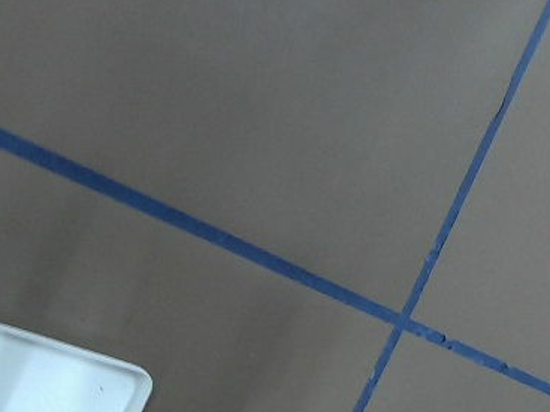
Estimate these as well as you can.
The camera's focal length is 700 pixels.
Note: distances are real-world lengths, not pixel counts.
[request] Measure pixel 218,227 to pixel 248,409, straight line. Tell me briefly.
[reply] Approximately 12.9 cm.
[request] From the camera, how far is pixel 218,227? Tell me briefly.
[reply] Close to 41.9 cm.
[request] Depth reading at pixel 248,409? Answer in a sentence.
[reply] That's 45.6 cm.
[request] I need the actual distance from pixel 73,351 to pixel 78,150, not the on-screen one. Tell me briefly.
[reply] Approximately 11.3 cm.
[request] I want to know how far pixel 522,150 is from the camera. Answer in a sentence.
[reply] It's roughly 54.2 cm from the lens.
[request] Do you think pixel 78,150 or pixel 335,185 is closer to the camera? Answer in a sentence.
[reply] I'd say pixel 78,150.
